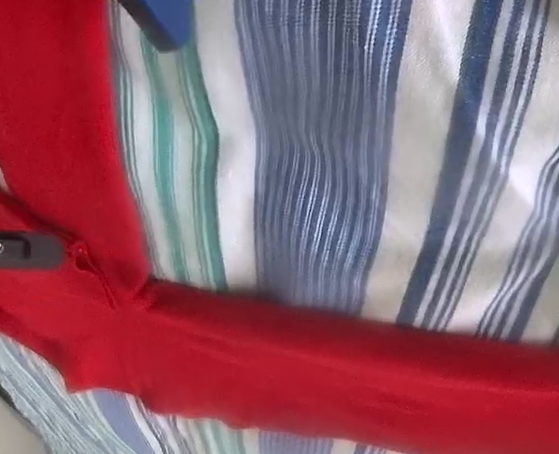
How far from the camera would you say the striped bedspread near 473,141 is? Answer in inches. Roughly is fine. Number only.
5
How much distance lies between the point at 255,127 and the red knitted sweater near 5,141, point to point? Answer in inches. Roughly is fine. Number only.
6
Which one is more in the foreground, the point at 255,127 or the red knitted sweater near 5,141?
point at 255,127
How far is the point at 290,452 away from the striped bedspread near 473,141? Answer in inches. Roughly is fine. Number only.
11
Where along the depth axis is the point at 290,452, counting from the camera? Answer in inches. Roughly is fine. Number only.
13
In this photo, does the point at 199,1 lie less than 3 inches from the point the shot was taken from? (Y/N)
N
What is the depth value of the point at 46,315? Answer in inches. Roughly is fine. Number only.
14
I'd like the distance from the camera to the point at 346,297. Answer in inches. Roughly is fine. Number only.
7
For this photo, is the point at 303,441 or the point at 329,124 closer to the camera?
point at 329,124
